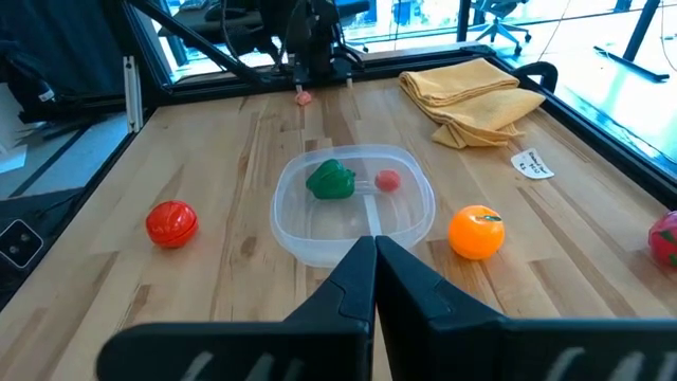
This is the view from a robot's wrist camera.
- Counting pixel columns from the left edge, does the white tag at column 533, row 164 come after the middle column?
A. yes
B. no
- A. yes
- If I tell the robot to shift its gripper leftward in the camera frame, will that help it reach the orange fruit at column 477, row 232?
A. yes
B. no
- B. no
